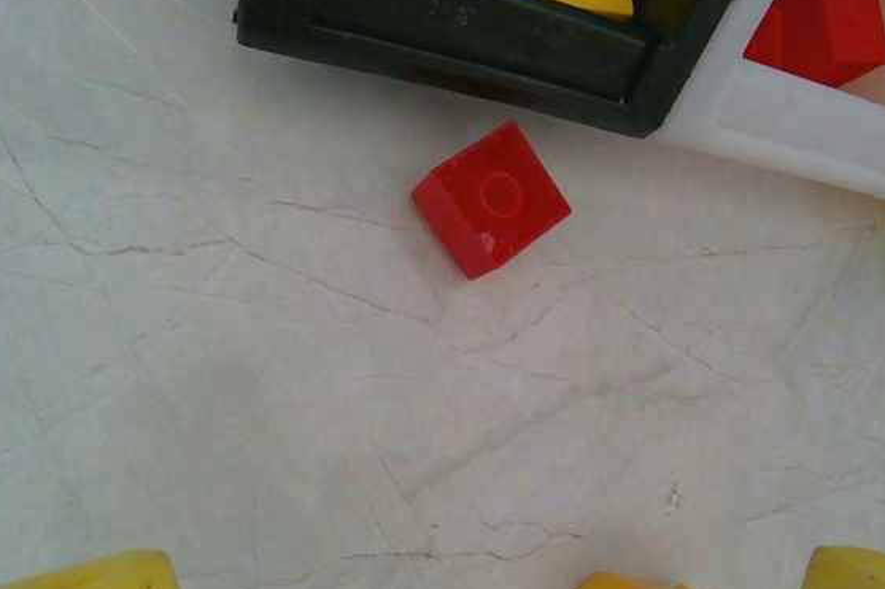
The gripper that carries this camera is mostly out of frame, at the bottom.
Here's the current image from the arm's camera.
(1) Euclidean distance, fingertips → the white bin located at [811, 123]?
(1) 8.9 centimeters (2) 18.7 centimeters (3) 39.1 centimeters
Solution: (2) 18.7 centimeters
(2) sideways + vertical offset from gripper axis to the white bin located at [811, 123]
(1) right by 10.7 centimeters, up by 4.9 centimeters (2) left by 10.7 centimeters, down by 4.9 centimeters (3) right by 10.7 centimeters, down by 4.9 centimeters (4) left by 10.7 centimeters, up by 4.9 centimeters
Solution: (1) right by 10.7 centimeters, up by 4.9 centimeters
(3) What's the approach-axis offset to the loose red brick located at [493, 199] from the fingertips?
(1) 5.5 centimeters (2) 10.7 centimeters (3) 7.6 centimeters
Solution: (2) 10.7 centimeters
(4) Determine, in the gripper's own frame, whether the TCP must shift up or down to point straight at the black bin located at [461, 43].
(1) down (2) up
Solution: (2) up
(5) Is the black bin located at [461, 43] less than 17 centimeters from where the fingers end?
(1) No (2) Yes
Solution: (2) Yes
